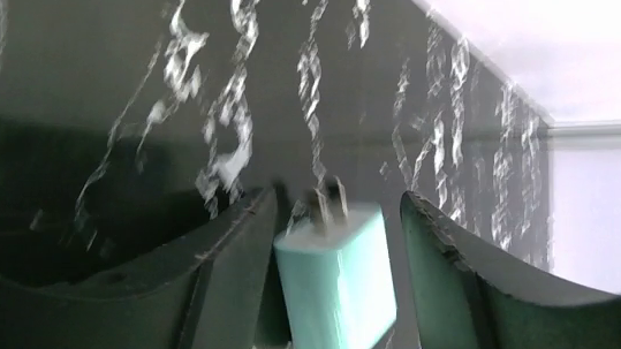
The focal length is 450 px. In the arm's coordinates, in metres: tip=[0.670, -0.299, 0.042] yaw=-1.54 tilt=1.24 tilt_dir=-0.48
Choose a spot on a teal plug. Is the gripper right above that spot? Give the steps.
Teal plug: pixel (333, 252)
Spot straight below the gripper: (282, 203)
Gap right in the picture ≈ -0.003 m
Gap up in the picture ≈ -0.015 m
Picture right, in the arm's axes = (cos(yaw), sin(yaw)) = (cos(-1.54), sin(-1.54)) = (0.031, -1.000)
Picture up, in the arm's axes = (-sin(yaw), cos(yaw)) = (1.000, 0.031)
Move = gap right × picture right + gap up × picture up = -0.003 × (0.031, -1.000) + (-0.015) × (1.000, 0.031) = (-0.015, 0.003) m
New position = tip + move = (0.670, -0.299) + (-0.015, 0.003) = (0.655, -0.296) m
Distance to move = √((-0.015)² + 0.003²) = 0.015 m
Lined up (within 0.02 m)? 0.015 < 0.02, so yes
